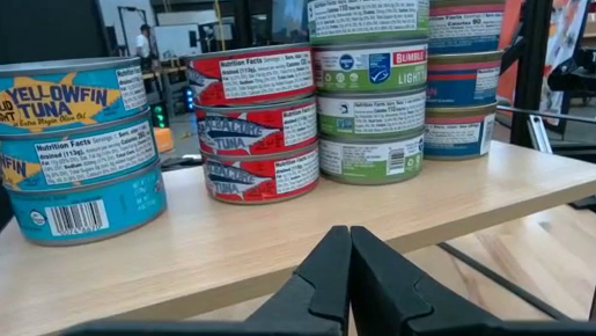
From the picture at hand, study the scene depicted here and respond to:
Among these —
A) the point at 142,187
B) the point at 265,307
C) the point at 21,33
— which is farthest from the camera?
the point at 21,33

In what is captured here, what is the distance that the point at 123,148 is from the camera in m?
0.220

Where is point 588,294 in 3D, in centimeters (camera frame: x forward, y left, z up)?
(35.9, -29.3, -12.8)

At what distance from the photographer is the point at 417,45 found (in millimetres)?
259

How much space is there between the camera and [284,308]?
0.061 meters

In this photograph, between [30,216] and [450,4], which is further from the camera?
[450,4]

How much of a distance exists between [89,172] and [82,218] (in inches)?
1.10

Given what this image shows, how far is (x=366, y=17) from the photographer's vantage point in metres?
0.246

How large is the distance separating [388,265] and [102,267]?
17.6 cm

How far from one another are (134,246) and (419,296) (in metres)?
0.193

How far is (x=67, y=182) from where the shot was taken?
0.210 metres

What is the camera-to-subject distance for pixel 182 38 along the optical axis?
13.148 feet

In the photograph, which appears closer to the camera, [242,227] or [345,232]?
[345,232]

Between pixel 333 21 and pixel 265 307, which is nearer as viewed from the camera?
pixel 265 307

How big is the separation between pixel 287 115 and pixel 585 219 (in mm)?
486

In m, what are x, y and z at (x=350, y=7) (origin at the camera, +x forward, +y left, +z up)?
(0.247, -0.034, 0.104)

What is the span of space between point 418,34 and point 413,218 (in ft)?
0.410

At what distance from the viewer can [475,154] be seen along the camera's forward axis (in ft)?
1.085

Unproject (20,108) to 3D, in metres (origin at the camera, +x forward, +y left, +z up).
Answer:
(0.195, 0.141, 0.030)

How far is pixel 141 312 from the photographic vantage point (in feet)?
0.546

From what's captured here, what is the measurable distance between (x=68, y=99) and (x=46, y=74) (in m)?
0.014

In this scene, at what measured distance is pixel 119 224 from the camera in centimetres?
22.6

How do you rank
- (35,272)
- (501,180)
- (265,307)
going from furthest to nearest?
1. (501,180)
2. (35,272)
3. (265,307)
